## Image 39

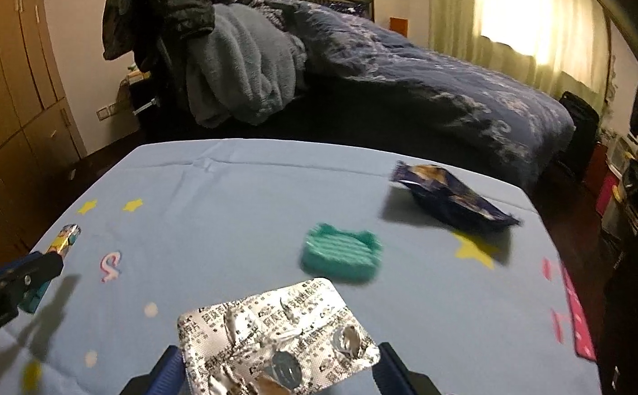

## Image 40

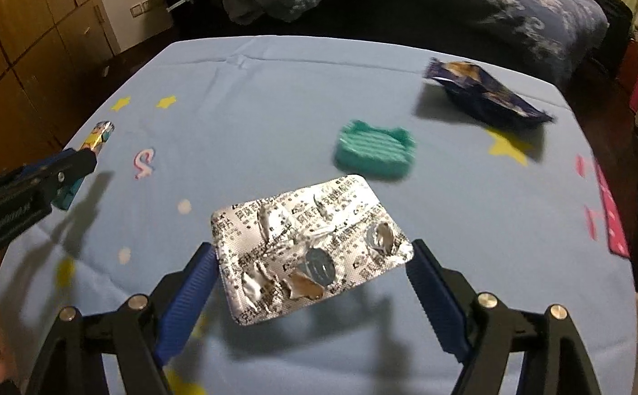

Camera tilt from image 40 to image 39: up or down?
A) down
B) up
B) up

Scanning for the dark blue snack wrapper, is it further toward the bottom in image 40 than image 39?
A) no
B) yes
A) no

